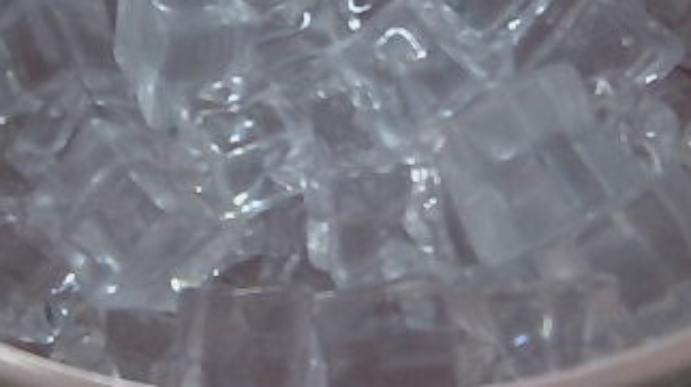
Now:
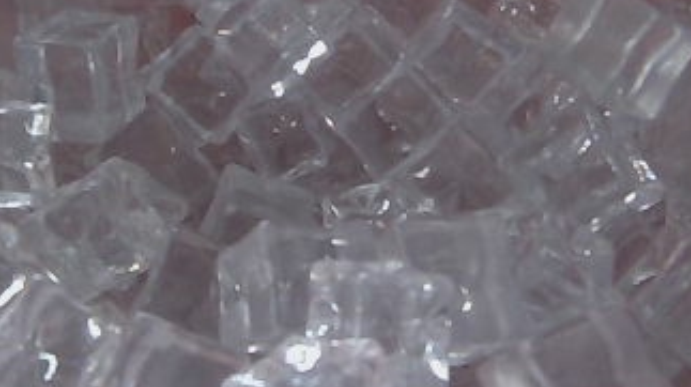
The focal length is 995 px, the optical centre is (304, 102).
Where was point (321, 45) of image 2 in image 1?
moved
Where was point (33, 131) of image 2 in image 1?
moved
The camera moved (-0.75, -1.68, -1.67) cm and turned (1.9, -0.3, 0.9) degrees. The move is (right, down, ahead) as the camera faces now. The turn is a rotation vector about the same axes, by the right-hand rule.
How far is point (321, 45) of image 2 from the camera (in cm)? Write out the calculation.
Match in image 1: it moved, so can't triangulate
Estimated depth ≈ 23.4 cm
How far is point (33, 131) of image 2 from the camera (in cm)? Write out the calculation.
Match in image 1: it moved, so can't triangulate
Estimated depth ≈ 19.8 cm
